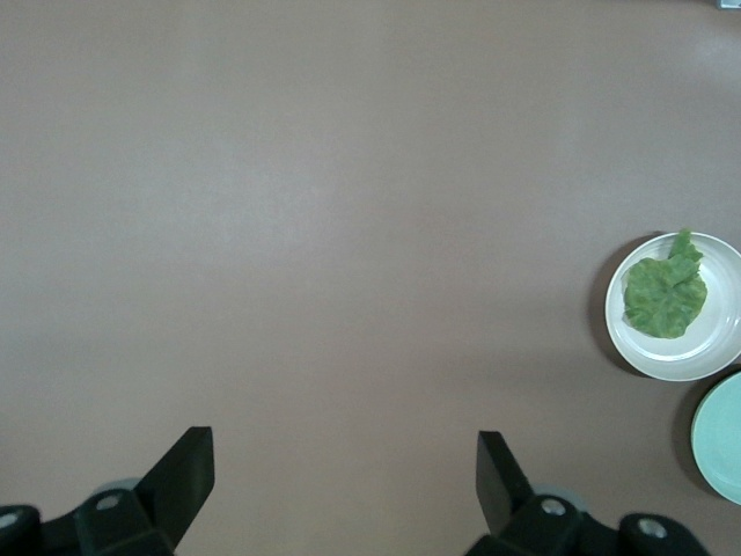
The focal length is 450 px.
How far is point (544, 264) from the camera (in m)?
0.613
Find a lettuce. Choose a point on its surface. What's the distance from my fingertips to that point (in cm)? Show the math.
Where the fingertips would meet: pixel (345, 452), depth ≈ 16.4 cm
Lettuce: pixel (662, 293), depth ≈ 59.4 cm
Forward = object depth - fingertip depth = 59.4 - 16.4 = 43.0 cm
Right of the fingertips ≈ 39.5 cm
Down from the fingertips ≈ -4.8 cm
Distance = sqrt(forward^2 + right^2 + down^2) = sqrt(43.0^2 + 39.5^2 + (-4.8)^2) = 58.6 cm
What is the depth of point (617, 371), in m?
0.620
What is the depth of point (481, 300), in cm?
62.0
